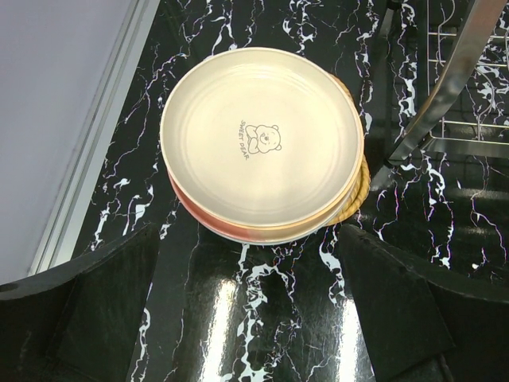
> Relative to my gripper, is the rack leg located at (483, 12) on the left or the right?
Right.
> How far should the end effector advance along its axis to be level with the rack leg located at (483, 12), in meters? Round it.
Approx. 0.15 meters.
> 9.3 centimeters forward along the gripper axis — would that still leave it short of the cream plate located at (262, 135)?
Yep.
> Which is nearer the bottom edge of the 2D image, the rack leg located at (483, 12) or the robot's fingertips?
The robot's fingertips.
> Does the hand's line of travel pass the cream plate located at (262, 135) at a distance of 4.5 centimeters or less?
Nope.
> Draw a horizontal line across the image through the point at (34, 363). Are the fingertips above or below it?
Above.
